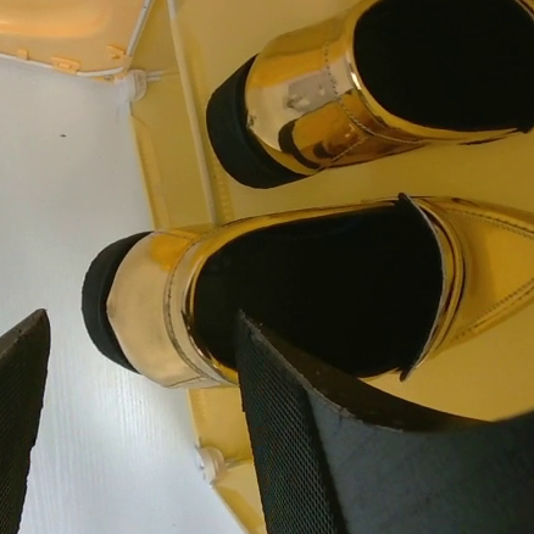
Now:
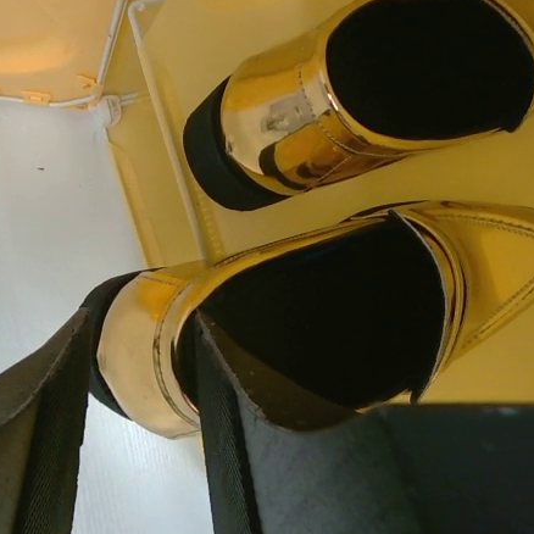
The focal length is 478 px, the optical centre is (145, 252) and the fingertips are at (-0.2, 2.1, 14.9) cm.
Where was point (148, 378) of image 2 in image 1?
[156, 325]
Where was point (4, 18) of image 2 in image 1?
out of view
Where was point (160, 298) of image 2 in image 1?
[173, 251]
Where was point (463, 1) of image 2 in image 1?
[495, 1]
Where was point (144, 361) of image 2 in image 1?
[153, 309]
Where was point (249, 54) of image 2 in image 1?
[279, 32]
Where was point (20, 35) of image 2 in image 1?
[56, 0]
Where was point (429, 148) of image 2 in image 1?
[446, 138]
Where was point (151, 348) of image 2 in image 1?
[162, 297]
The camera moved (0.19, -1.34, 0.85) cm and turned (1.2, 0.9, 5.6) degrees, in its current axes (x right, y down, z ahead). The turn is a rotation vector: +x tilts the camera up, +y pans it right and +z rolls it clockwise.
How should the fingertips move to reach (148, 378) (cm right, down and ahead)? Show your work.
Match in image 1: (156, 325)
Lens distortion: small
Corrected for the turn = (156, 325) rotated by (-1.2, -0.9, -5.6) degrees = (156, 334)
Disparity in y = 334 − 378 = -44 px
Pixels from centre = 334 − 252 = 82 px
Depth = (focal length × move down − pixels from centre × move ahead) / disparity = (478 × (-1.34) − 82 × 0.85) / (-44) = (-640.52 − 69.7) / (-44) = -710.22 / (-44) = 16.1 cm
Right of the camera = (x − centre x) × depth / focal length = (148 − 145) × 16.1 / 478 = 0.1 cm
Down from the camera = (y − centre y) × depth / focal length = (378 − 252) × 16.1 / 478 = 4.2 cm
From the fingertips = (right, down, depth) − fingertips = (0.1, 4.2, 16.1) − (-0.2, 2.1, 14.9) = (0.3, 2.1, 1.2) cm
Between the fingers? no
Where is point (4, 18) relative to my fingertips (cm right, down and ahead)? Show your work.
Match in image 1: out of view, so can't triangulate
Depth by eye ≈ 29.7 cm
Right of the camera ≈ -8.9 cm
Down from the camera ≈ -14.7 cm
From the fingertips = (right, down, depth) − fingertips = (-8.9, -14.7, 29.7) − (-0.2, 2.1, 14.9) = (-8.7, -16.8, 14.8) cm
Between the fingers? no
